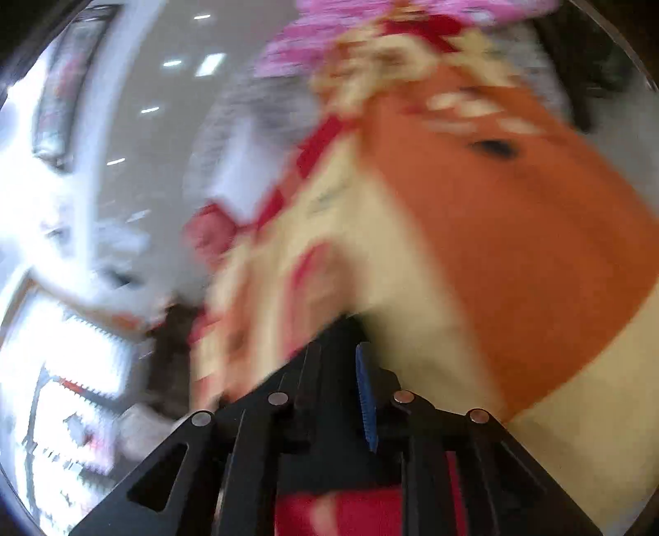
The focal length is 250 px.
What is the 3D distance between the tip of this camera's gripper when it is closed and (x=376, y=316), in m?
0.05

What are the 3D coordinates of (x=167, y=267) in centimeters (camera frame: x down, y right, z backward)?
(-12.5, -129.5, -166.9)

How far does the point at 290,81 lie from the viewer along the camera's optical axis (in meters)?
0.74

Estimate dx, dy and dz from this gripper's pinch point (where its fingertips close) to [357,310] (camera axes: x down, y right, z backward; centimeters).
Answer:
(-1.7, 1.6, -5.6)

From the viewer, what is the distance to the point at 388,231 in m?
0.19

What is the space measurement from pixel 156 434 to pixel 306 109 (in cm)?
250.7

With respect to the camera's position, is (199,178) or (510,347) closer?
(510,347)

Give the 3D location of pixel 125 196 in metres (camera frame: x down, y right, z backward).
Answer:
(-0.584, -1.394, -1.200)

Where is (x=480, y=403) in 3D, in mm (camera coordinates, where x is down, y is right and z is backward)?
(52, 64, -89)

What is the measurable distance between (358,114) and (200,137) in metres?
1.01

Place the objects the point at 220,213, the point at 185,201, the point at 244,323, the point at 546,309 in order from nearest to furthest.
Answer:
the point at 546,309
the point at 244,323
the point at 220,213
the point at 185,201

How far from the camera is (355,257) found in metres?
0.21

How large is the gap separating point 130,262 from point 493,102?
7.507 ft

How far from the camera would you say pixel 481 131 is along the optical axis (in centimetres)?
12.6

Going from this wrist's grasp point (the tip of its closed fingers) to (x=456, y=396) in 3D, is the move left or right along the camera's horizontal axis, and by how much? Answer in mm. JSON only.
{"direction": "right", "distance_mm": 56}

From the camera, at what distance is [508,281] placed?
94 mm

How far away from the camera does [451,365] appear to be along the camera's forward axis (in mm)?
109

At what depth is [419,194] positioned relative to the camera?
0.16 metres

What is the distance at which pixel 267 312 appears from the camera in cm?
33.5

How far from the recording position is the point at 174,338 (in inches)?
86.99

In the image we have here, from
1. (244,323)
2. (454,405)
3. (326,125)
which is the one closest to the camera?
(454,405)

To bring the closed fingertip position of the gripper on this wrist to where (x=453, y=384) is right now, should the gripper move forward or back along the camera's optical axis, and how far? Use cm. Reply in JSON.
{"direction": "back", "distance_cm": 2.5}

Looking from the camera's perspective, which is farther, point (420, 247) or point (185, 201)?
point (185, 201)

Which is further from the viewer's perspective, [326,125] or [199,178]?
[199,178]

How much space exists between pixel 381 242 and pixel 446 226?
0.06 metres

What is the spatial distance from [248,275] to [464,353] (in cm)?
36.3
